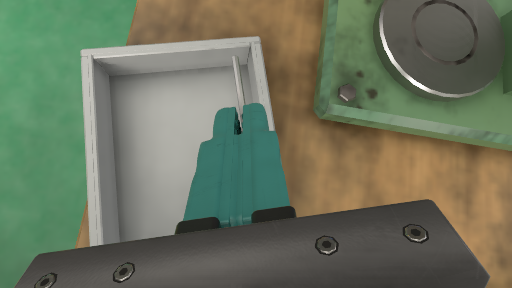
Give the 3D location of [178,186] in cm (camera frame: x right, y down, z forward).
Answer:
(-6.5, 3.5, 24.4)

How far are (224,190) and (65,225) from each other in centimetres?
111.3

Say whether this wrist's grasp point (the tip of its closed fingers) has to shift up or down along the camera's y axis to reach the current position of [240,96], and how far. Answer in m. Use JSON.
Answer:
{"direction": "up", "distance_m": 0.018}

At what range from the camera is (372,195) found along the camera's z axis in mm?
268

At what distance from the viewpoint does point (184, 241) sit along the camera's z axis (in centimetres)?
6.7

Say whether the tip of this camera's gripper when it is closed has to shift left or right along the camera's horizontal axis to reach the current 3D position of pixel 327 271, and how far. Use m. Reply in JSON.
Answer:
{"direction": "right", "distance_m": 0.020}

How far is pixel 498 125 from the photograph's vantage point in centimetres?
26.2

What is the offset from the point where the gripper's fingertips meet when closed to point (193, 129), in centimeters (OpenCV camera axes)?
(-4.8, -0.5, 10.1)

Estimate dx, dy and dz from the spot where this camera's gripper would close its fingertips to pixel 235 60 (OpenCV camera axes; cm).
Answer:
(-0.6, -3.9, 1.2)

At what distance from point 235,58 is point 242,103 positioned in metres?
0.027

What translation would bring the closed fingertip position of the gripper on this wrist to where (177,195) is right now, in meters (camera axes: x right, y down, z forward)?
(-0.059, 0.051, 0.089)

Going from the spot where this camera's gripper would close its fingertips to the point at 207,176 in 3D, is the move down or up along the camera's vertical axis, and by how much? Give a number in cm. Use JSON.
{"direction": "down", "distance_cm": 1.9}

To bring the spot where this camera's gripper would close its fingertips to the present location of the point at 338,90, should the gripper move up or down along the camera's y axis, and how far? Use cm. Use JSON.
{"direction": "up", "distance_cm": 3.8}

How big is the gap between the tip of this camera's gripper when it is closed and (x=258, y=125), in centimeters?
2.9

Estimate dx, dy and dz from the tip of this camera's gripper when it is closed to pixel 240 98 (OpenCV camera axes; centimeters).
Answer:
(-0.2, -1.7, 0.9)

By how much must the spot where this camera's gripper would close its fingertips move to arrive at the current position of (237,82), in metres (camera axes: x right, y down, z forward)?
(-0.004, -0.027, 0.010)

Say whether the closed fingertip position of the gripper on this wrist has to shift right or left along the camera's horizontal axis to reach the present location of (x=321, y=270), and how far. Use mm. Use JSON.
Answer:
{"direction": "right", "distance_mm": 19}

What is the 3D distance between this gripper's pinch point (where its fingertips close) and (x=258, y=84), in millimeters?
90

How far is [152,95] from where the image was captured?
256 millimetres
